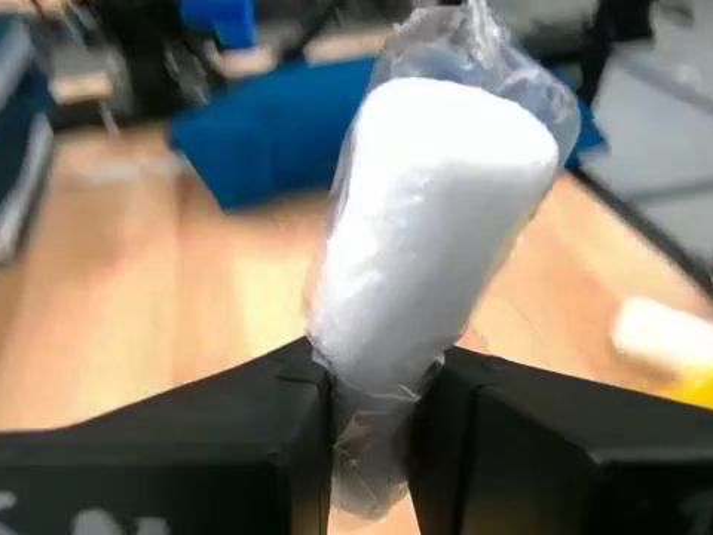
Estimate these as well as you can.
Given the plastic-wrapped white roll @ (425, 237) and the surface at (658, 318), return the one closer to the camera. The plastic-wrapped white roll @ (425, 237) is closer.
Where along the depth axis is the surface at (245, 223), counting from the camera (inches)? The camera is 15.2 inches from the surface at (245, 223).
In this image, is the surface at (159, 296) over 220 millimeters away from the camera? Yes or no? Yes
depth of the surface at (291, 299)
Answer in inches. It's 12.6 inches away.
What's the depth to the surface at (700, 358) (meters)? The surface at (700, 358) sits about 0.251 meters away.
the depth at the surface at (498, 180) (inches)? 2.4 inches, roughly.
